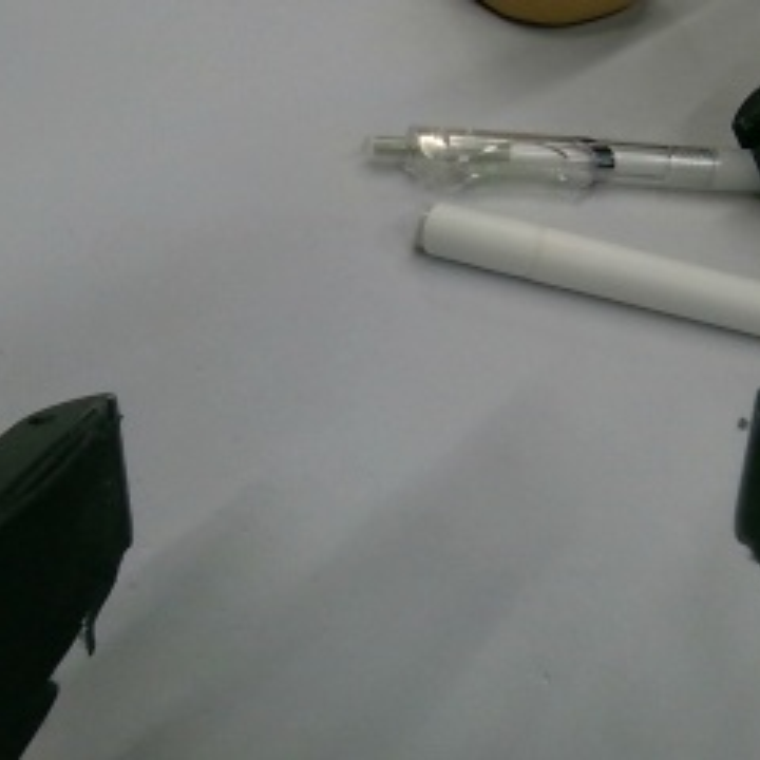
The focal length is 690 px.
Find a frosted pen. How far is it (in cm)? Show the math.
Pixel: (448, 156)
Opposite edges: (371, 155), (751, 164)
Size in the image = sqrt((751 - 371)**2 + (164 - 155)**2) = 380 px
True size ~ 10.6 cm
Depth = focal length * true size / size in the image = 690 * 10.6 / 380 = 19.2 cm
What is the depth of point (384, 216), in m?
0.174
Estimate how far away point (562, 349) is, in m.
0.157
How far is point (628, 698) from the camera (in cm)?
11.7
